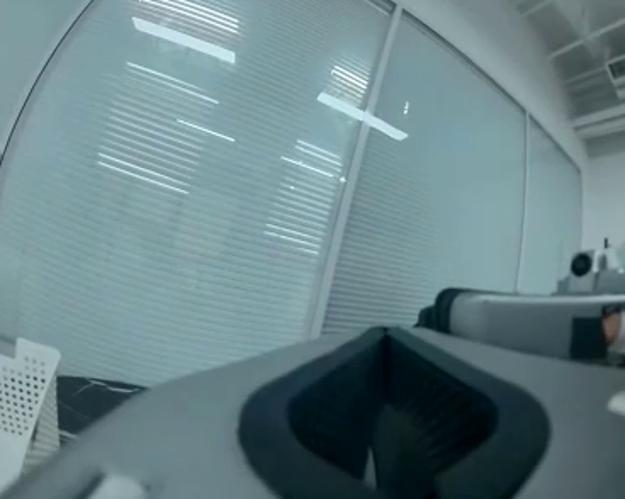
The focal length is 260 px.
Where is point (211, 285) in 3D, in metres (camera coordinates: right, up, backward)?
(-0.300, -0.111, -0.770)

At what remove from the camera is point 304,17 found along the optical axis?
754 millimetres

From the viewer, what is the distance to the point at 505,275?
1120 mm

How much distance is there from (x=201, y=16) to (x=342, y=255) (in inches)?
38.57

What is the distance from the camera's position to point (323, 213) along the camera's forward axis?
840mm

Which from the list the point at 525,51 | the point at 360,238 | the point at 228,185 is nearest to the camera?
the point at 228,185

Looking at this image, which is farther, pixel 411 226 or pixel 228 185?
pixel 411 226

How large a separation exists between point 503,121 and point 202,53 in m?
1.514

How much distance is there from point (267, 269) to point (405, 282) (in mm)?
511

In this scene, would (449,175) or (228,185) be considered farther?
(449,175)

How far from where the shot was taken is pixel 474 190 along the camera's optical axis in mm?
1019

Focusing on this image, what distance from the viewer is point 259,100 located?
753 millimetres

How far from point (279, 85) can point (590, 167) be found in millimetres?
2704

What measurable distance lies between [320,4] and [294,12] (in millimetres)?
132

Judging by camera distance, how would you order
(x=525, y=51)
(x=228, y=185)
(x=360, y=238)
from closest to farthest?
1. (x=228, y=185)
2. (x=360, y=238)
3. (x=525, y=51)

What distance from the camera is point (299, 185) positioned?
32.04 inches

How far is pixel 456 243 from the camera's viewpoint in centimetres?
100.5

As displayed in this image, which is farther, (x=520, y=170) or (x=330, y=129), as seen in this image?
(x=520, y=170)

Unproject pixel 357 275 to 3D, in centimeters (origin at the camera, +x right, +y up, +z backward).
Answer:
(15.4, -9.4, -88.6)

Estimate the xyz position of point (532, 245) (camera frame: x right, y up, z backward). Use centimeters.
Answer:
(129.8, -2.3, -118.6)

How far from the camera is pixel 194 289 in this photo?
756 mm

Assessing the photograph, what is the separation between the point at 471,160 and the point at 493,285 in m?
0.653

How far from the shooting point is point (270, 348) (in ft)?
2.710
